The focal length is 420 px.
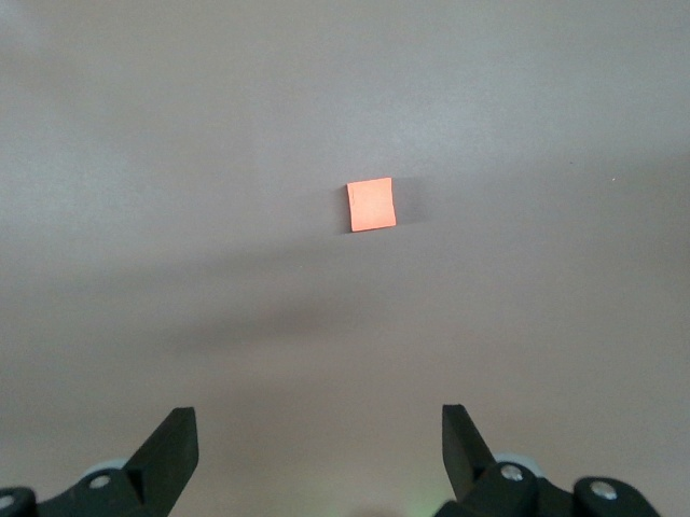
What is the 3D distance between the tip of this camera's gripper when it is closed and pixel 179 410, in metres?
0.057

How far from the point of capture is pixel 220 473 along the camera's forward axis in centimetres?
69.3

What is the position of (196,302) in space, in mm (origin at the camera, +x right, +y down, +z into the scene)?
(-231, 64, 638)

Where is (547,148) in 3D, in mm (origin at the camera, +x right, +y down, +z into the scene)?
(280, -158, 583)

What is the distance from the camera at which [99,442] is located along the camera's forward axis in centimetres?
68.7

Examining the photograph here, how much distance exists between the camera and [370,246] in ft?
2.022

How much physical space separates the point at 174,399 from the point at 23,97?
496 millimetres

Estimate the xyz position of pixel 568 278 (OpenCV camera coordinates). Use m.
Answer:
(0.329, 0.027, 0.617)

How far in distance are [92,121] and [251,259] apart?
0.979ft

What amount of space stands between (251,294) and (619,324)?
1.838 ft

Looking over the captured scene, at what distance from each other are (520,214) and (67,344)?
28.49 inches

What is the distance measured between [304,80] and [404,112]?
0.146 m

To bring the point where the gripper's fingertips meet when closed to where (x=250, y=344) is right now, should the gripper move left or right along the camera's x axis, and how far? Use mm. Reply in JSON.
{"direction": "left", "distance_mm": 140}

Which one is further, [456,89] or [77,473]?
[77,473]

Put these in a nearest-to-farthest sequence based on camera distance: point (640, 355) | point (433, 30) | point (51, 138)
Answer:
point (433, 30), point (51, 138), point (640, 355)

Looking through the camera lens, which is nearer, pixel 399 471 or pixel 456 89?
pixel 456 89

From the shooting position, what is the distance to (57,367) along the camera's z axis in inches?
26.10

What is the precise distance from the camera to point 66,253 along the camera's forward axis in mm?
627

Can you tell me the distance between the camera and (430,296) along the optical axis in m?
0.628

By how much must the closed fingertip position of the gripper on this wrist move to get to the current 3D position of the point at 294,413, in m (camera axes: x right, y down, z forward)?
(-0.074, 0.186, 0.505)

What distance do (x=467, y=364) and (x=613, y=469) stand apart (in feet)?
1.008

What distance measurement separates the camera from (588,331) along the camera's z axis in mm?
631

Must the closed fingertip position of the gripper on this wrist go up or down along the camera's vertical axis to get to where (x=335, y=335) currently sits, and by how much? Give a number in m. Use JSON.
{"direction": "down", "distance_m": 0.056}

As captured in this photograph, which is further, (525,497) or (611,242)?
(611,242)

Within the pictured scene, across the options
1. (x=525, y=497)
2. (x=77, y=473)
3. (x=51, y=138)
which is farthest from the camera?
(x=77, y=473)

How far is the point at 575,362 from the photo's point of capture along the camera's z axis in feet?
2.104

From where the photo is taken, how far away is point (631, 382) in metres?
0.645
